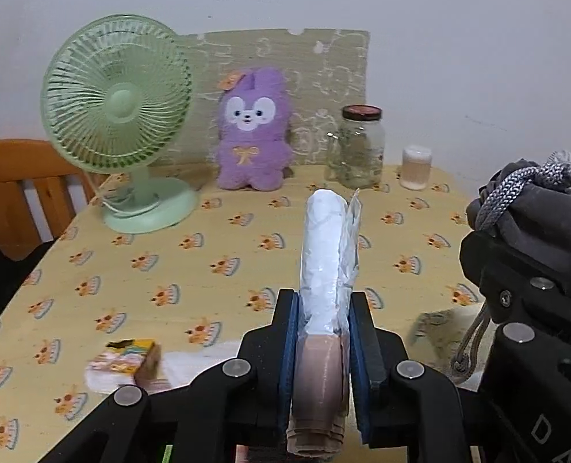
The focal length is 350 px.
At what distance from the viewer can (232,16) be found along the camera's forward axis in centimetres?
56.8

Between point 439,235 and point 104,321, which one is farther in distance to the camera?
point 439,235

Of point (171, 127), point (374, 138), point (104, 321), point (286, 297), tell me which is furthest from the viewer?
point (374, 138)

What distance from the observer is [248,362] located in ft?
0.262

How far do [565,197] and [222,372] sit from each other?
11.7cm

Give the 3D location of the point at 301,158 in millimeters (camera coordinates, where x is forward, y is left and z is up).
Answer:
(719, -32, 150)

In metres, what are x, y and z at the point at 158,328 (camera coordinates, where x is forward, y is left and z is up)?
(0.362, 0.140, -0.107)

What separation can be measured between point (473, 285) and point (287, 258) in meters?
0.241

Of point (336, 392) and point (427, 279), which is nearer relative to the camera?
point (336, 392)

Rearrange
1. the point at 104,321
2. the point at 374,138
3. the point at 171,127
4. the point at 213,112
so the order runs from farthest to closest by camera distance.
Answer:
the point at 213,112 > the point at 374,138 > the point at 171,127 > the point at 104,321

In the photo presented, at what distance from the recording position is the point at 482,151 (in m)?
0.697

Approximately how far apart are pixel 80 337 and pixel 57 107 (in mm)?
278

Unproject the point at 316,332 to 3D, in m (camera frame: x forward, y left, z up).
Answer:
(0.102, -0.009, -0.030)

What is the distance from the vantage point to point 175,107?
44.8cm

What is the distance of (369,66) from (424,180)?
244mm

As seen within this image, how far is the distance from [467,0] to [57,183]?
3.252ft

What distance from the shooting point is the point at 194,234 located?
20.55 inches

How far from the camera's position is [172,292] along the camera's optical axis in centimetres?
41.2

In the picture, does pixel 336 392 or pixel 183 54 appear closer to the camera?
pixel 336 392

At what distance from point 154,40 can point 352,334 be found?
1.416 ft

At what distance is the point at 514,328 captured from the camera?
0.059 metres

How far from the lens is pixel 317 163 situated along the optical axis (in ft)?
2.375

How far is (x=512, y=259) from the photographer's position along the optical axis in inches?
3.86
